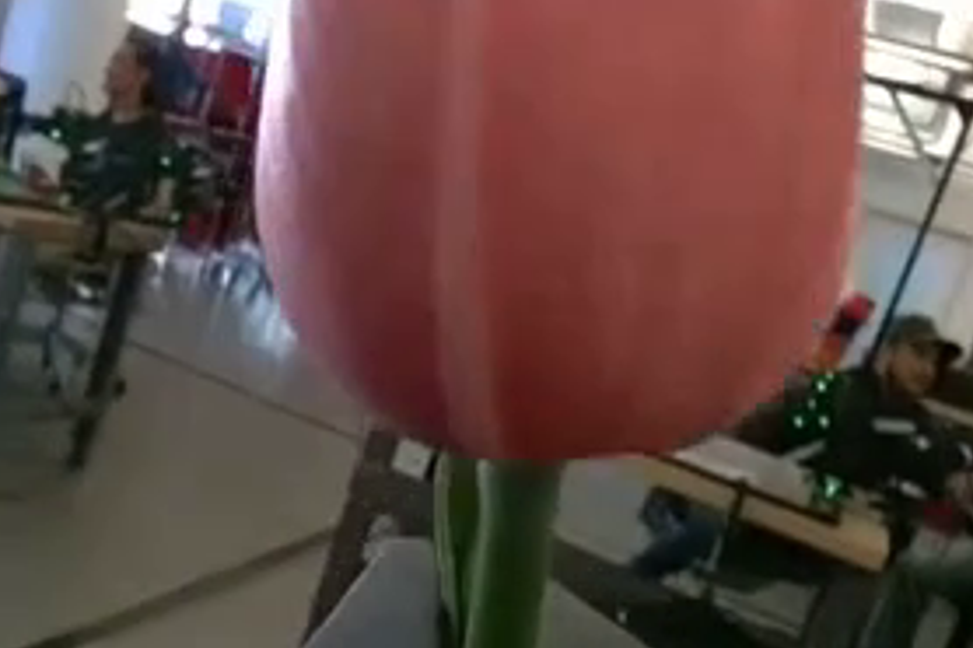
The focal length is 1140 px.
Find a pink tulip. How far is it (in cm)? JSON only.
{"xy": [561, 99], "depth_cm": 6.9}
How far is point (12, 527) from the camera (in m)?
3.092
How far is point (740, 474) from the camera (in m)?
2.480
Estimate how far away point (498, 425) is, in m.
0.076
